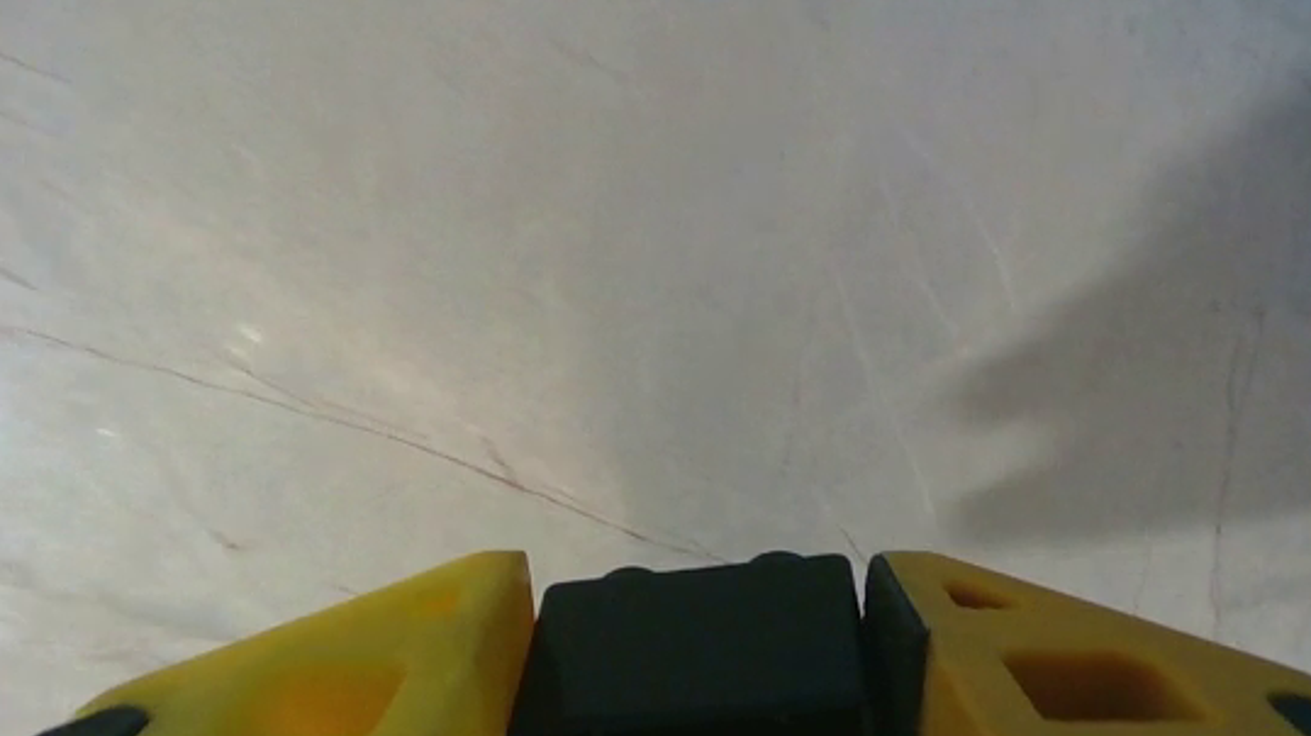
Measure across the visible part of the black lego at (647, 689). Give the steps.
Physical size ≈ 2.9 cm
Opposite edges: (520, 689), (866, 689)
Size in the image = 866 - 520 = 346 px
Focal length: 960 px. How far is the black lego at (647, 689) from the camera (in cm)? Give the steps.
Depth = focal length × physical size / size in the image = 960 × 2.9 / 346 = 8.0 cm
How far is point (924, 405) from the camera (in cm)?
11.6
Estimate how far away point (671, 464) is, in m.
0.12
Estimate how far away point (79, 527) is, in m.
0.12
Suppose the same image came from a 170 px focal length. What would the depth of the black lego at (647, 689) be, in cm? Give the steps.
Depth = focal length × physical size / size in the image = 170 × 2.9 / 346 = 1.4 cm
